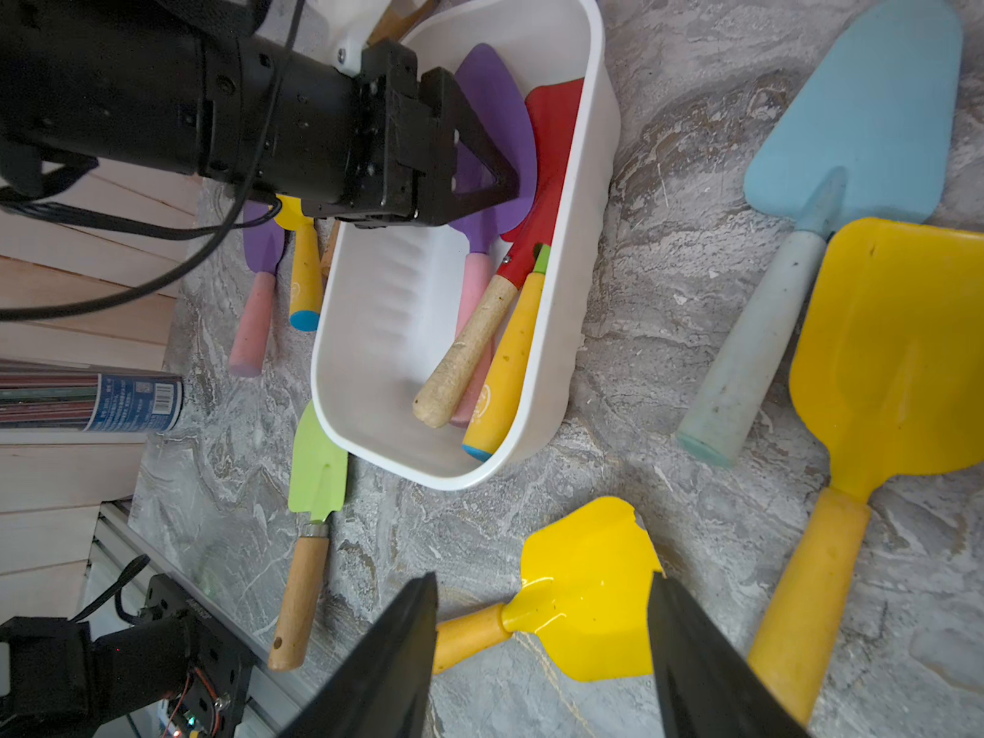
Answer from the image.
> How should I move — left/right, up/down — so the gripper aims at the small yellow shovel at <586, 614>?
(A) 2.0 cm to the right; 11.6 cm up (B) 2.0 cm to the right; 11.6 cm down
B
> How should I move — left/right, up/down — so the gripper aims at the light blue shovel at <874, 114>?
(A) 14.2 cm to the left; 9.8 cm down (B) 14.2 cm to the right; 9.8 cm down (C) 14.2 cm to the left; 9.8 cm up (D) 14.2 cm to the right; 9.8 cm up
D
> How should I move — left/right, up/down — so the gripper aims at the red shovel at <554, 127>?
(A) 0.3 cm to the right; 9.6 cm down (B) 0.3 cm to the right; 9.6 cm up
B
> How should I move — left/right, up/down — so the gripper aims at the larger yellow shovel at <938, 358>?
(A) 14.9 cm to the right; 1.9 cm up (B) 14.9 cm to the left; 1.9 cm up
A
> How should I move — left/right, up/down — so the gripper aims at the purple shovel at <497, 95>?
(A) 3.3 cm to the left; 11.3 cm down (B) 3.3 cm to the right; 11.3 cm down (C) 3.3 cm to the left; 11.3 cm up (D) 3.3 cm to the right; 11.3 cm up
C
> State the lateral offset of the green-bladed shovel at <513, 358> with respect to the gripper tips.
2.0 cm to the left
